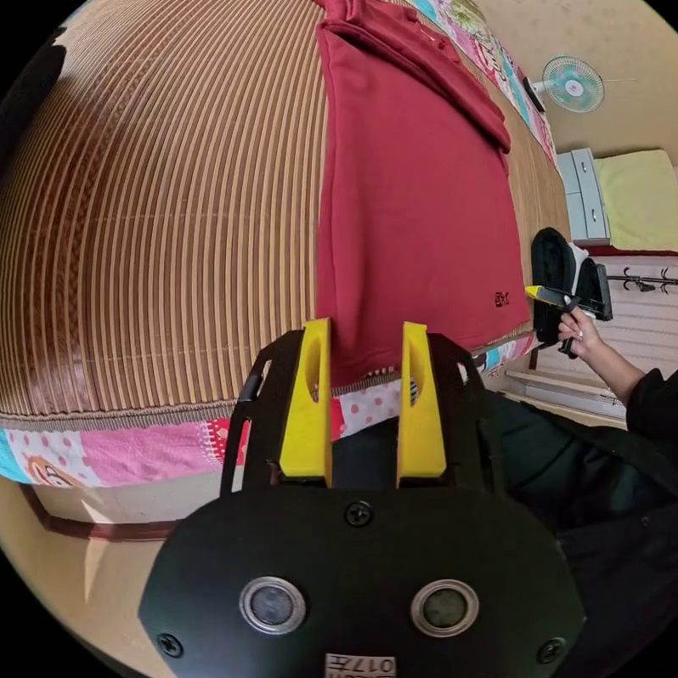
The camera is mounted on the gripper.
1. Could you tell me how far apart the spot at x=334, y=290 and the spot at x=378, y=138 really are (cm)?
about 20 cm
2. Could you tell me how far apart the spot at x=180, y=195 and the spot at x=548, y=324 really are (cm)?
about 87 cm
3. Could you tell me how far apart the spot at x=414, y=222 and the spot at x=432, y=121 really are (cm)?
about 21 cm
4. Distance of the spot at x=334, y=290 from camera < 50 cm? Write 1 for yes and 0 for no.
1
